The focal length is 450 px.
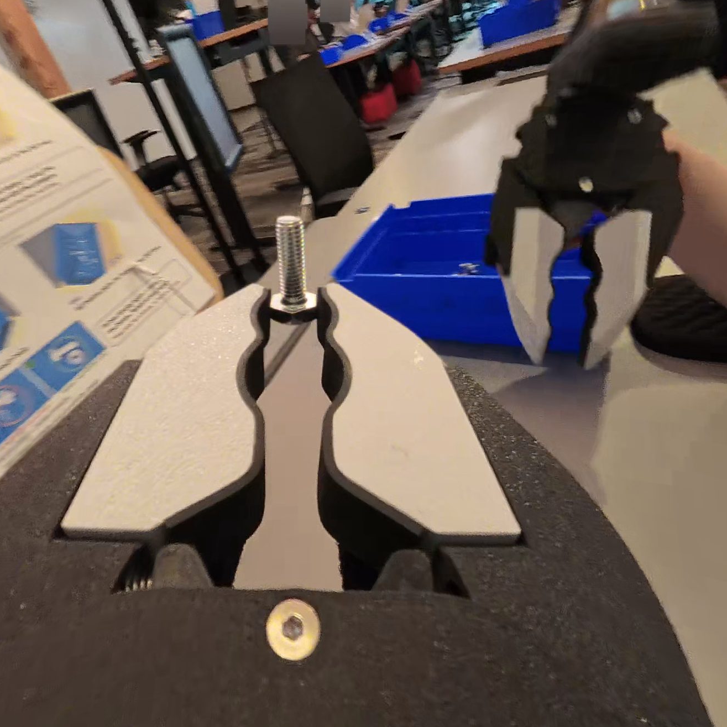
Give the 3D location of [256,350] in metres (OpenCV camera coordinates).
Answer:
(-0.025, -0.003, 0.096)

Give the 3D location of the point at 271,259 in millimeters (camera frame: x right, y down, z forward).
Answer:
(-575, -635, 2562)

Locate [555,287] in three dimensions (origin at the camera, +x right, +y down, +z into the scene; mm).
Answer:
(176, -77, 452)

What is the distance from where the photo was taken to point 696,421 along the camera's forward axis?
42.6cm

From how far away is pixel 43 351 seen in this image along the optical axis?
0.341 meters

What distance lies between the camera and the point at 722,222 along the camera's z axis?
37.4 centimetres

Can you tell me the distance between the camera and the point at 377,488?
7.3 cm

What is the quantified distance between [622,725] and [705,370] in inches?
19.55

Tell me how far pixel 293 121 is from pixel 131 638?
5.253 ft

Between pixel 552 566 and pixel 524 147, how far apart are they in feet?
0.854

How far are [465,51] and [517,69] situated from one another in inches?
12.83

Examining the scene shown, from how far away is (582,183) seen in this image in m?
0.264

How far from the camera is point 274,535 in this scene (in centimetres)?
41.5

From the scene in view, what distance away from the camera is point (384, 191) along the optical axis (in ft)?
3.619

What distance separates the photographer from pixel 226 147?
0.976m

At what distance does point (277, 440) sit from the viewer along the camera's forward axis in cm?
50.2

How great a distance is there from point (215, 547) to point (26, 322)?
375 mm
